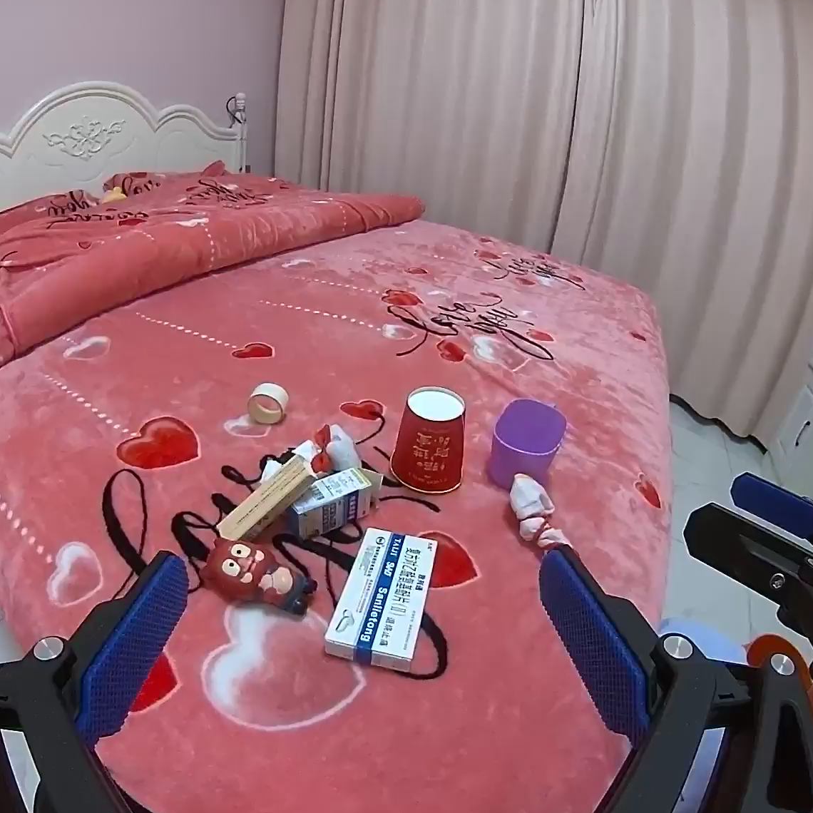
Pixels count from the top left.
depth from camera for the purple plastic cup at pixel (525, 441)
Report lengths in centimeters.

approx. 41 centimeters

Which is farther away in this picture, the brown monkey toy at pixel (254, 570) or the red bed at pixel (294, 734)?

the brown monkey toy

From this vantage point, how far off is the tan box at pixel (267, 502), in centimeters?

approx. 33 centimeters

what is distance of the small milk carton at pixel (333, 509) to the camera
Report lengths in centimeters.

approx. 35 centimeters

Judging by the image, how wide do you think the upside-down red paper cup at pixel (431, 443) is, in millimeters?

approx. 58 millimeters

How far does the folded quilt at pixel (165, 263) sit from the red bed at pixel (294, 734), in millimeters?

approx. 864 millimeters

